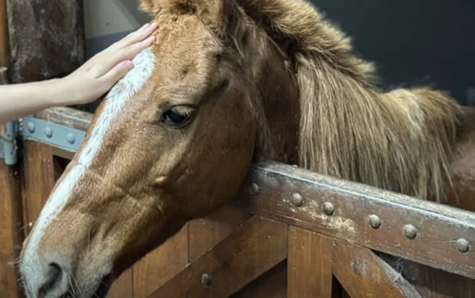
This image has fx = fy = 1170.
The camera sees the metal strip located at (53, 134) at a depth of 2.87 metres.
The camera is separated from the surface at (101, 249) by 2.31 metres.
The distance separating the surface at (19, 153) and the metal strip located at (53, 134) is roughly 0.16 metres.
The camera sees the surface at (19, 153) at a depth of 2.99 metres.
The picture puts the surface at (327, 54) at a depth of 2.53 metres.
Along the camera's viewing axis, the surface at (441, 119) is 2.74 metres out.
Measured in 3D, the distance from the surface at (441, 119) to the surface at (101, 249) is 0.90 metres.
